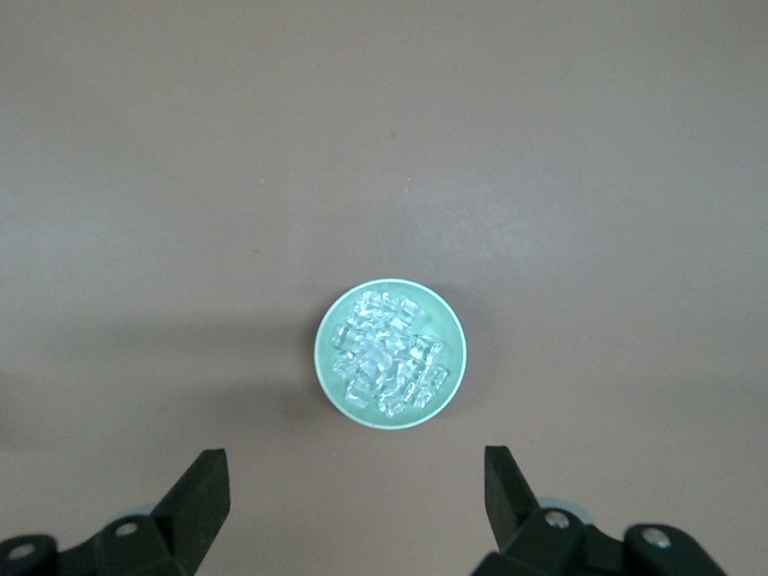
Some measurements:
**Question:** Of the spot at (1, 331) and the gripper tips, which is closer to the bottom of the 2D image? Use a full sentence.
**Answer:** The gripper tips are nearer the bottom of the 2D image than the spot at (1, 331).

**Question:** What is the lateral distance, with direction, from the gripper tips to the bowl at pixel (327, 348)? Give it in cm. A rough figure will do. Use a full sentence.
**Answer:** The lateral move that lines the hand up with the bowl at pixel (327, 348) is 4cm to the left.

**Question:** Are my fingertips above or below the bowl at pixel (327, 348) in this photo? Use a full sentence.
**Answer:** The fingertips appear below the bowl at pixel (327, 348) in the photo.

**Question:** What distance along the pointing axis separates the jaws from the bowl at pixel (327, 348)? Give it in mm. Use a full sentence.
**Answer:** Ignoring sideways offset, the bowl at pixel (327, 348) is ahead of the fingertips along the gripper's axis by 265mm.

